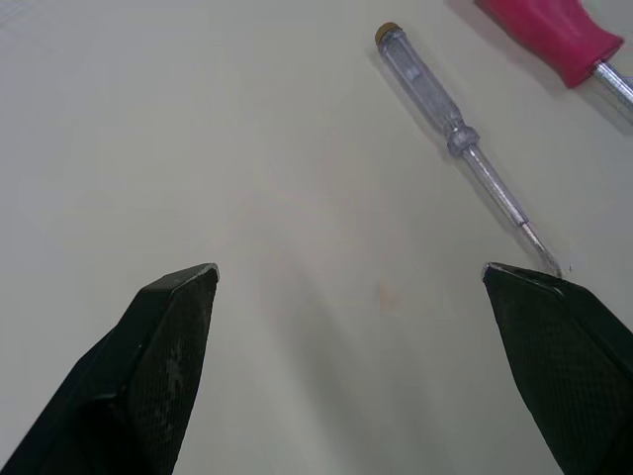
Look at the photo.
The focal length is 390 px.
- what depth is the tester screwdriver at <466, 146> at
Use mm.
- Estimated at 167 mm.
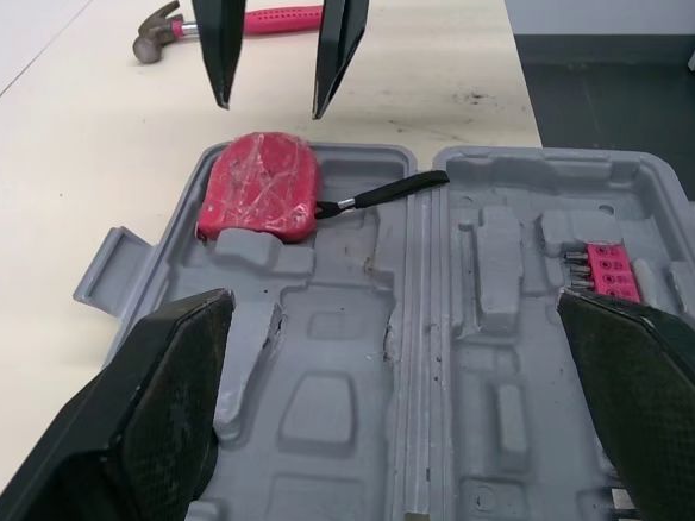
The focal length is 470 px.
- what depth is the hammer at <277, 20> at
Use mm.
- Estimated at 371 mm.
